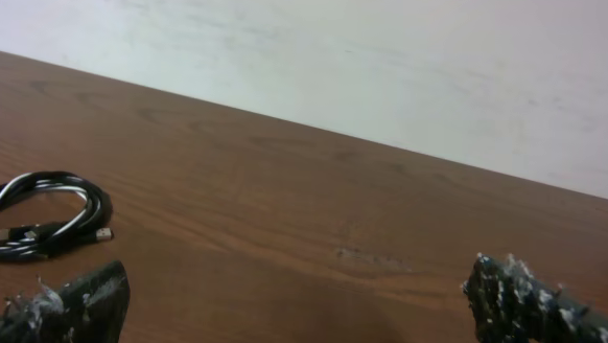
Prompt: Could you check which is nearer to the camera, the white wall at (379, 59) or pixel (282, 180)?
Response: pixel (282, 180)

